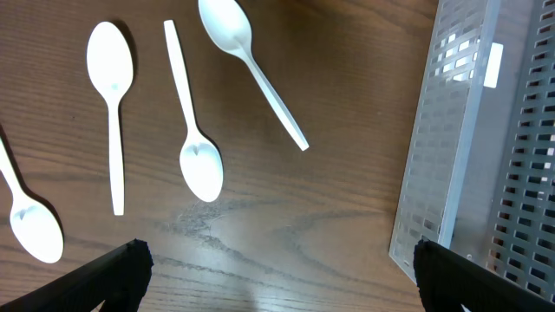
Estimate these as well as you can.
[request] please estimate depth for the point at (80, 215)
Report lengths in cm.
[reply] 25.4 centimetres.
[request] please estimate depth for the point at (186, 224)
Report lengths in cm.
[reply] 26.6 centimetres.
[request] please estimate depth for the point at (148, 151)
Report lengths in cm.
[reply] 25.7 centimetres.
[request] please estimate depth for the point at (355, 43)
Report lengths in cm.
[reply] 27.3 centimetres.
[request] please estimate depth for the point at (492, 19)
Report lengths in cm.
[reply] 19.8 centimetres.
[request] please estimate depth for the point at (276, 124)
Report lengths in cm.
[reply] 26.9 centimetres.
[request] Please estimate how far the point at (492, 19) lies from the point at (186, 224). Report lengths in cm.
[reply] 29.8 centimetres.
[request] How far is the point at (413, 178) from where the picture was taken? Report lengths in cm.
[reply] 27.0 centimetres.
